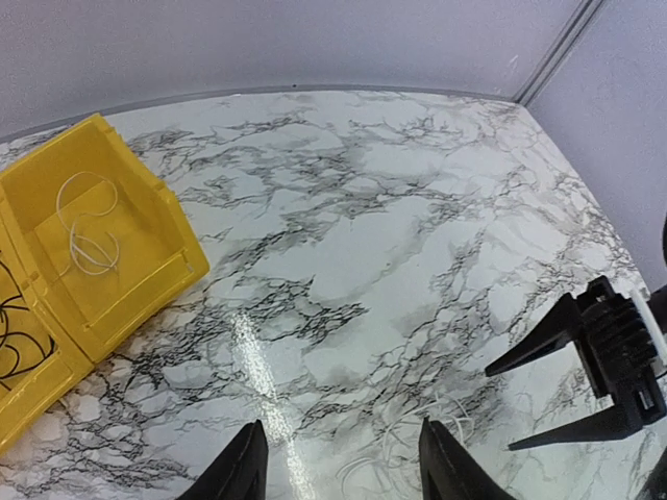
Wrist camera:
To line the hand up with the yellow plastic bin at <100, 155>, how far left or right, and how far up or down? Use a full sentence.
Getting the TCP in line with the yellow plastic bin at <100, 155> takes 0.232 m to the left and 0.061 m up.
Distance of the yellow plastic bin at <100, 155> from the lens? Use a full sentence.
The photo places the yellow plastic bin at <100, 155> at a depth of 0.276 m.
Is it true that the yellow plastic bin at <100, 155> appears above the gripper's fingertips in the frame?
Yes.
